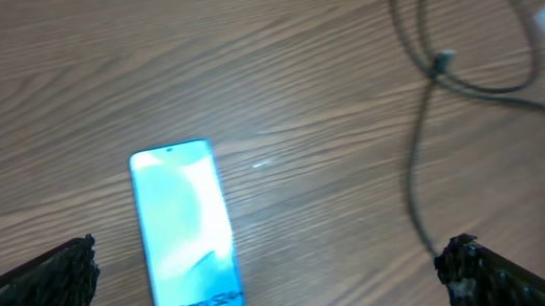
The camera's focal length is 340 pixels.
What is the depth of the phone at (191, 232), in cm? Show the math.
Real span ≈ 7.7 cm
Opposite edges: (142, 242), (230, 225)
Span in the image = √((230 - 142)² + (242 - 225)²) = 90 px
Distance = focal length × real span / span in the image = 340 × 7.7 / 90 = 29.1 cm
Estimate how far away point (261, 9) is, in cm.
38.8
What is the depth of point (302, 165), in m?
0.35
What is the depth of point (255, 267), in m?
0.31
